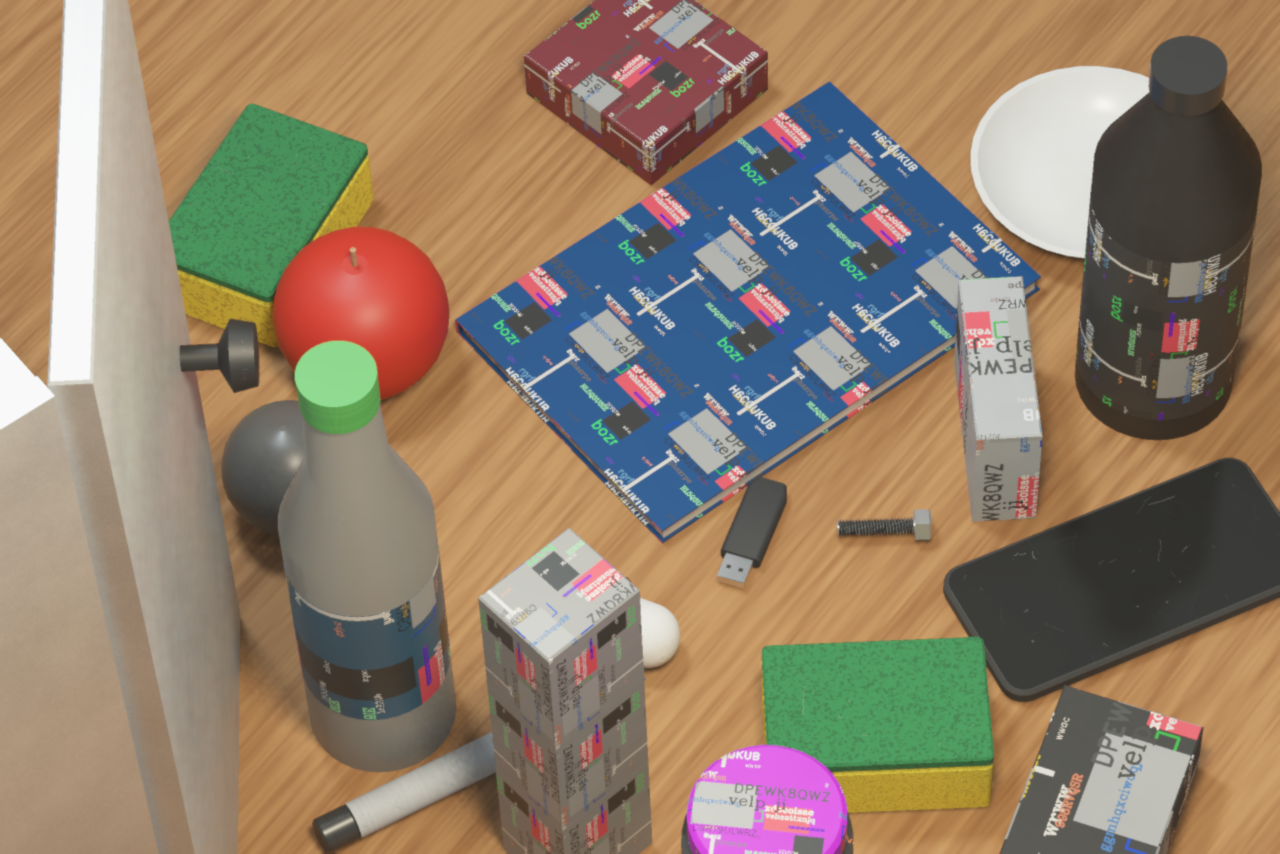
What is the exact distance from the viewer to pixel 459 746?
1794 millimetres

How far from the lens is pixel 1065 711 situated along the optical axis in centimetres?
175.9

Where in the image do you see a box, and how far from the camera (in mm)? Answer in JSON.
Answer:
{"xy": [997, 399], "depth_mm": 1812}

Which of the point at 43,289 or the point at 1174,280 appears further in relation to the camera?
the point at 43,289

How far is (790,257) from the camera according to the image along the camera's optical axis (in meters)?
1.922

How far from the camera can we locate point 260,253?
1.895m

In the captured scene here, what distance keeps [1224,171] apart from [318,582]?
39.3 centimetres

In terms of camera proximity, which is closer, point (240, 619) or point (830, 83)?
point (240, 619)

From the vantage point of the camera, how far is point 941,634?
181.9 cm

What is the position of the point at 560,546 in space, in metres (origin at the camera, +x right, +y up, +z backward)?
(-0.029, -0.044, -1.627)

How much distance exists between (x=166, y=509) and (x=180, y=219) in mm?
368

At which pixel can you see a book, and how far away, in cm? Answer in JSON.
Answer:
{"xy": [741, 309], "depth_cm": 190.7}

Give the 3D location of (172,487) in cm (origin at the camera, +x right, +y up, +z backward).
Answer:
(-16.7, -2.2, -158.4)

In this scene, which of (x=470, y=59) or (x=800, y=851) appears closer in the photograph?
(x=800, y=851)

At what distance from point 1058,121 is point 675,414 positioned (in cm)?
23.3

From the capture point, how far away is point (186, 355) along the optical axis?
1633 mm

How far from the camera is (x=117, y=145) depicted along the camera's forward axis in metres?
1.464

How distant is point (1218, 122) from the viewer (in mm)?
1741

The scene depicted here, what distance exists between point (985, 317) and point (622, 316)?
0.544 ft
